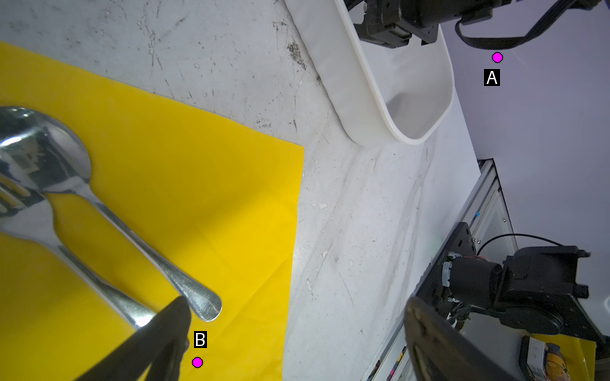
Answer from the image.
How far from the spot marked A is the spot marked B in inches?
Around 24.6 in
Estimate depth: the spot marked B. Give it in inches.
Around 6.2 in
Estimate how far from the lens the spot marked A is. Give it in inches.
Around 16.1 in
